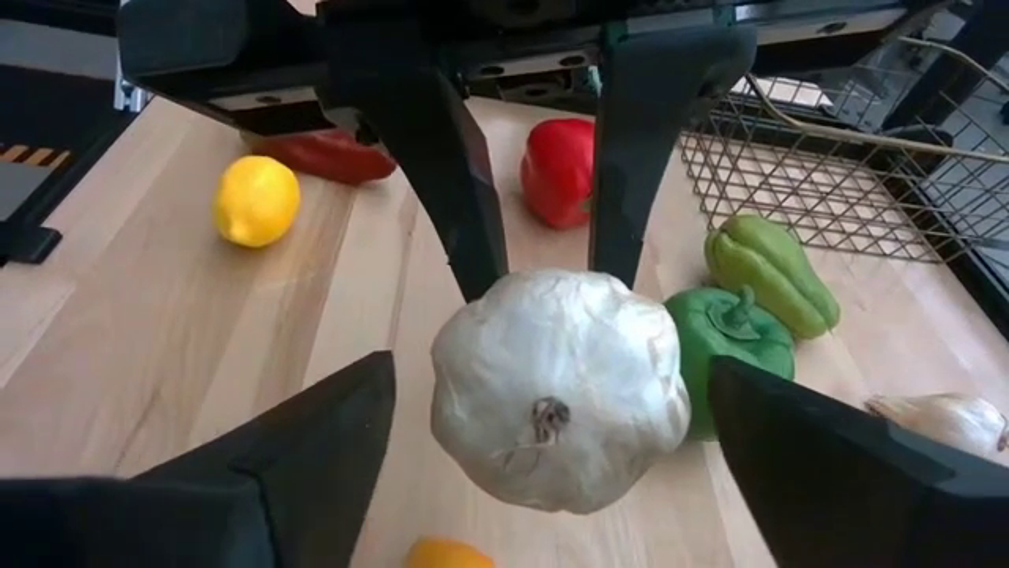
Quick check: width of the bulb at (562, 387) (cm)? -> approx. 4.5 cm
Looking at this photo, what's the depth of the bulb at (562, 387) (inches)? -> approx. 3.3 in
